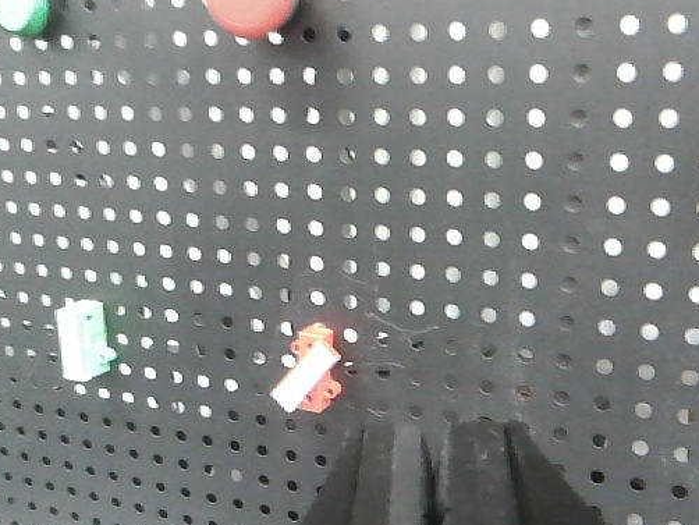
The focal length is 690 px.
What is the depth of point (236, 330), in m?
0.336
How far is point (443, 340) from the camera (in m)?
0.301
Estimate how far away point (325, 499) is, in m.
0.089
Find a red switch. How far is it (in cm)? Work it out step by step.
Pixel: (251, 6)
Opposite edges: (208, 8), (295, 8)
Size in the image = 295 - 208 = 87 px
Physical size ≈ 3.7 cm
Distance from the camera = focal length · physical size / size in the image = 690 · 3.7 / 87 = 29.3 cm
